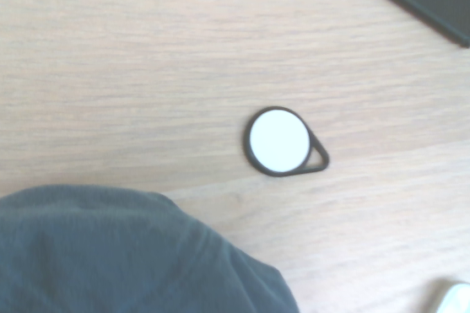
For the small round white tag, is its width over 80 mm?
no
depth from camera for the small round white tag
Report lengths in millimetres. Digits only.
246
